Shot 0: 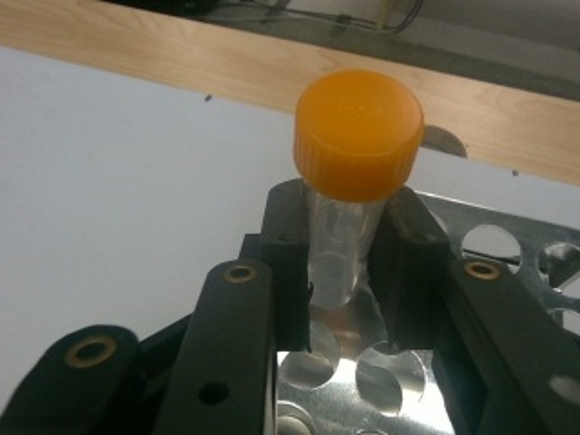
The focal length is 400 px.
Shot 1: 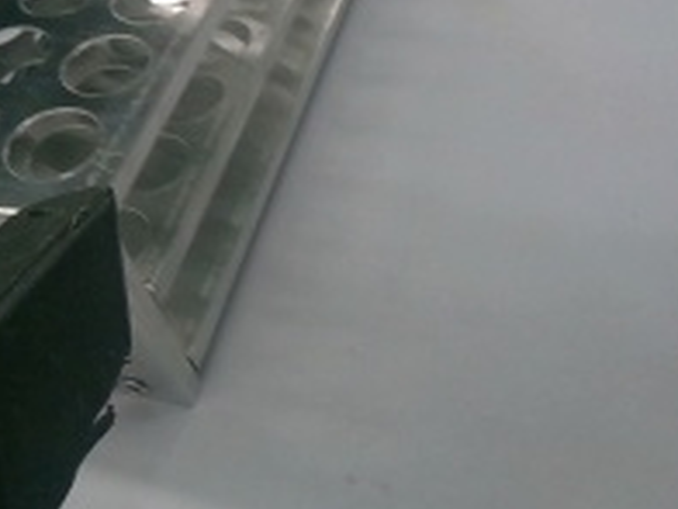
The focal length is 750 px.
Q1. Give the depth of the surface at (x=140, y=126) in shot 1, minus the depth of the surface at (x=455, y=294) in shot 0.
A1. 7.9 centimetres

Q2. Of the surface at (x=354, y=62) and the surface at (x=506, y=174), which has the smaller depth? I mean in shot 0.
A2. The surface at (x=506, y=174)

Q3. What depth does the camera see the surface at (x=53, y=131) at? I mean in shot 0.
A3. 25.9 centimetres

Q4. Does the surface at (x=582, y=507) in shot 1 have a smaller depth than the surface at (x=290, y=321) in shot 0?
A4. No

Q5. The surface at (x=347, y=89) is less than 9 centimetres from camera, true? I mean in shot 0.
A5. Yes

